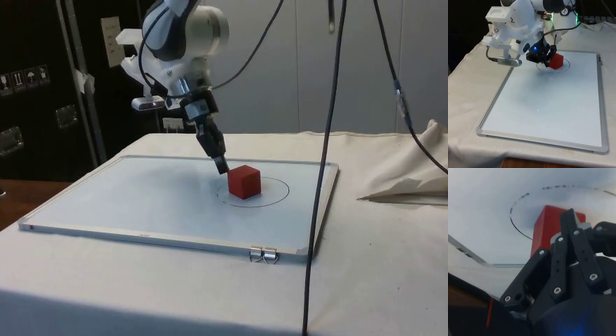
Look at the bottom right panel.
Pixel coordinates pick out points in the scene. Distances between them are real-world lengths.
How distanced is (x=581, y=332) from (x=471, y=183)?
0.22 m

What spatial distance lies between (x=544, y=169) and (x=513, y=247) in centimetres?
19.5

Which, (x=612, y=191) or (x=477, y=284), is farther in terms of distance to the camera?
(x=477, y=284)

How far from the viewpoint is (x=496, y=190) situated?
0.29 m

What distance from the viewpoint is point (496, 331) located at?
113.2 cm

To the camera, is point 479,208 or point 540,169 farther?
point 479,208

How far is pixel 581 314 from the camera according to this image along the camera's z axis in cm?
11.5

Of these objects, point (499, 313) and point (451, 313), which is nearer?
point (499, 313)

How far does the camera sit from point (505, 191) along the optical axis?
28.7cm

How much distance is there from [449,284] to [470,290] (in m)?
0.12

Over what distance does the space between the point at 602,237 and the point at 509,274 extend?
0.42 metres

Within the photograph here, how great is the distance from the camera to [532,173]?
0.829 ft

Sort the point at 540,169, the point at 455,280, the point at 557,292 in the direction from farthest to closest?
the point at 455,280 > the point at 540,169 > the point at 557,292

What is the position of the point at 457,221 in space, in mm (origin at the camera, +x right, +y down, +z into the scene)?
(-102, -41, 370)

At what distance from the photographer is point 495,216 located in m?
0.34

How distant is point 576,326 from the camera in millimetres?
112

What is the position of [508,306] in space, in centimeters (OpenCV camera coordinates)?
(-1.4, 3.3, 16.3)

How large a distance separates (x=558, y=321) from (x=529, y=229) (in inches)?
9.73

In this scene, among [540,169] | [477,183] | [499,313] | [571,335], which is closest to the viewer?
[571,335]

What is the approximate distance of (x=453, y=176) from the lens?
0.28 meters

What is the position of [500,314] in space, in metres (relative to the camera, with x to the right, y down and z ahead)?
(-0.134, 0.268, 1.146)

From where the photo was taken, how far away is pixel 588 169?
0.780 ft

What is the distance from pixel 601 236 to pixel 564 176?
0.09 m
